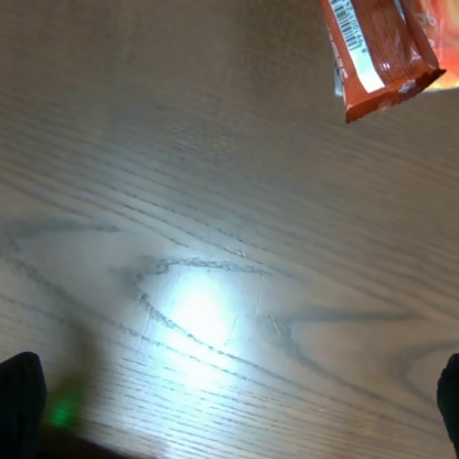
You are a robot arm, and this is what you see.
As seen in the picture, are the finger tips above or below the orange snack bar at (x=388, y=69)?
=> The finger tips appear below the orange snack bar at (x=388, y=69) in the picture.
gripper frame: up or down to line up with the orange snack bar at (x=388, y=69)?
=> It's up in the gripper's frame.
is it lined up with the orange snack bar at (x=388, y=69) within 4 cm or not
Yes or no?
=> no
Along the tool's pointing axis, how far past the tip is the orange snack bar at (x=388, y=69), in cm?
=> That'd be 13.9 cm.
